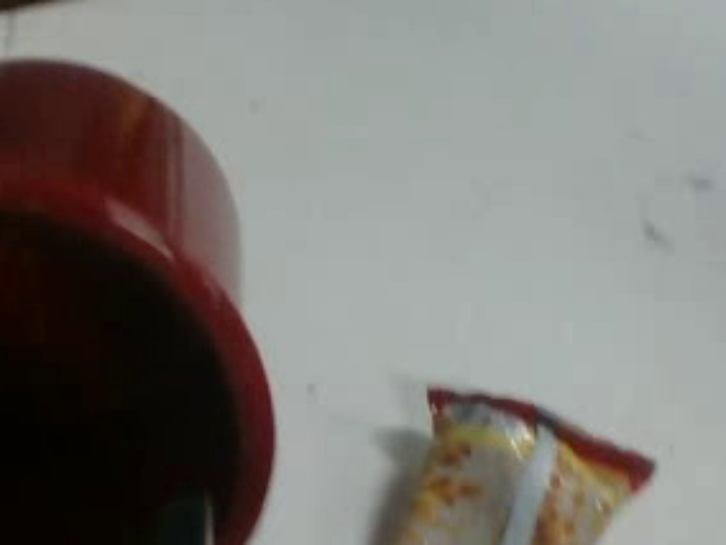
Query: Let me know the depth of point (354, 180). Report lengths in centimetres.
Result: 62.6
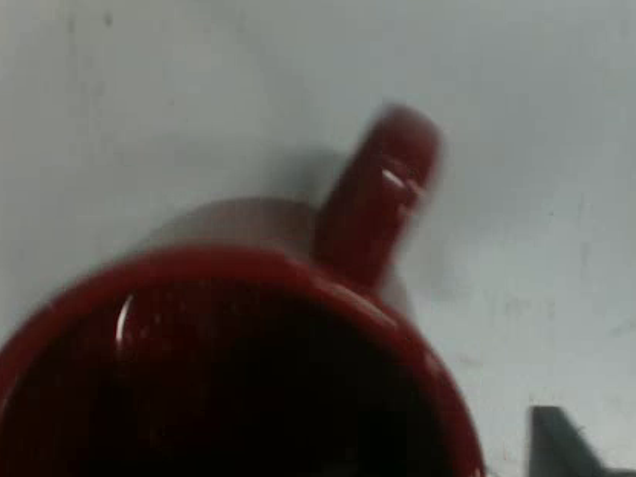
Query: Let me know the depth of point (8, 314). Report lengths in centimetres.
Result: 26.7
